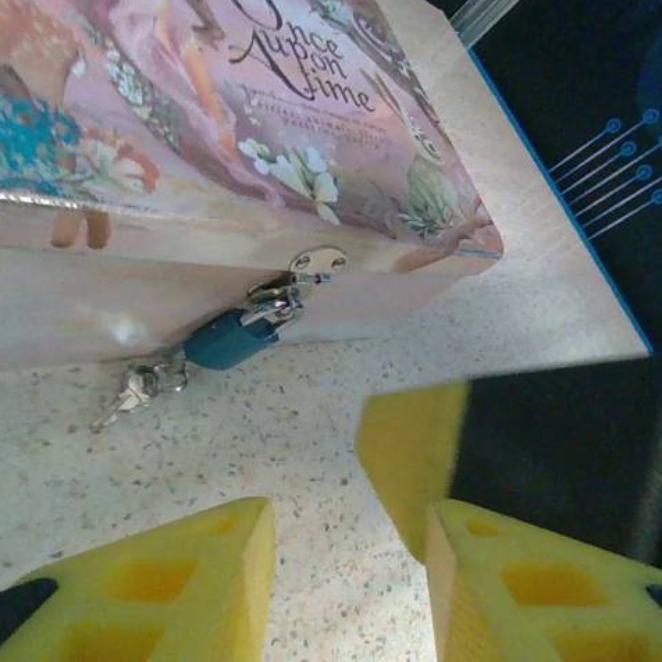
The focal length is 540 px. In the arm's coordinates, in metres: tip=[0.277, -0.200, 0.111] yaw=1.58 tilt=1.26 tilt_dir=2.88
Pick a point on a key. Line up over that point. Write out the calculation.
Key: pixel (142, 384)
Spot straight below the gripper: (115, 617)
Offset right in the image: about -0.012 m (as if seen from straight overhead; perspective puts the point's pixel right of the landing spot)
Offset up in the image: about 0.073 m
Image right, in the arm's axes = (cos(yaw), sin(yaw)) = (cos(1.58), sin(1.58)) = (-0.009, 1.000)
Image up, in the arm's axes = (-sin(yaw), cos(yaw)) = (-1.000, -0.009)
Move = offset right * image right + offset up * image up = -0.012 * (-0.009, 1.000) + 0.073 * (-1.000, -0.009) = (-0.073, -0.013) m
Goal = tip + move = (0.277, -0.200) + (-0.073, -0.013) = (0.204, -0.213) m
Distance to move = sqrt((-0.073)^2 + (-0.013)^2) = 0.074 m
Lined up to begin with (within 0.02 m)? 0.074 >= 0.02, so no
